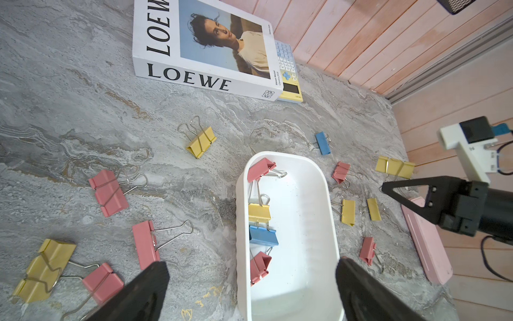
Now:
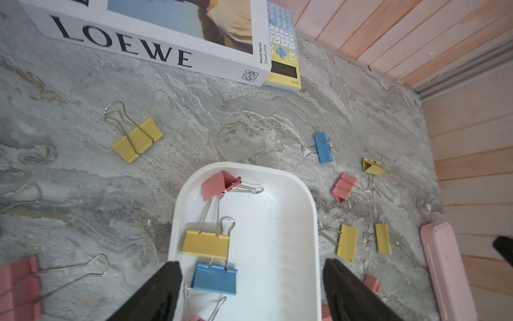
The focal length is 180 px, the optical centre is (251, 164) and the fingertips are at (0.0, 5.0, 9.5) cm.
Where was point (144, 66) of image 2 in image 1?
[197, 91]
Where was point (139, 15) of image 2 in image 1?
[198, 59]
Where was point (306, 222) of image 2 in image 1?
[321, 192]
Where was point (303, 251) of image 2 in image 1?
[320, 213]
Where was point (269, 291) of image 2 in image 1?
[299, 246]
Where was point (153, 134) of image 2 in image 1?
[211, 138]
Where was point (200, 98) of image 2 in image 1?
[235, 111]
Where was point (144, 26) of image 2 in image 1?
[202, 65]
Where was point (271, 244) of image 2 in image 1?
[295, 213]
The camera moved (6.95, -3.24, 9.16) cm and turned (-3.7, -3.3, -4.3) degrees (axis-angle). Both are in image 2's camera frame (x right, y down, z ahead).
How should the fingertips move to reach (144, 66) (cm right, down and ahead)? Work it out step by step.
Match in image 1: (197, 91)
Lens distortion: small
Without the rotation = (197, 91) rotated by (3.7, 3.3, 4.3) degrees = (213, 75)
Disparity in x = 213 - 144 = 69 px
Pixels from centre = 213 - 251 = -38 px
Depth = (focal length × move right - pixels from centre × move ahead) / disparity = (180 × 6.95 - (-38) × 9.16) / 69 = (1251 - (-348.08)) / 69 = 1599.08 / 69 = 23.2 cm
Right of the camera ≈ -13.8 cm
Down from the camera ≈ -11.8 cm
Offset = (right, down, depth) - fingertips = (-13.8, -11.8, 23.2) - (0.0, 5.0, 9.5) = (-13.8, -16.8, 13.7) cm
Between the fingers? no
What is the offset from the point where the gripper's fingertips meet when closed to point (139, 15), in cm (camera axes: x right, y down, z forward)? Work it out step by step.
Match in image 1: (198, 59)
Lens distortion: small
Without the rotation = (198, 59) rotated by (3.7, 3.3, 4.3) degrees = (216, 41)
Disparity in x = 216 - 139 = 77 px
Pixels from centre = 216 - 251 = -35 px
Depth = (focal length × move right - pixels from centre × move ahead) / disparity = (180 × 6.95 - (-35) × 9.16) / 77 = (1251 - (-320.6)) / 77 = 1571.6 / 77 = 20.4 cm
Right of the camera ≈ -12.7 cm
Down from the camera ≈ -15.8 cm
Offset = (right, down, depth) - fingertips = (-12.7, -15.8, 20.4) - (0.0, 5.0, 9.5) = (-12.7, -20.8, 10.9) cm
Between the fingers? no
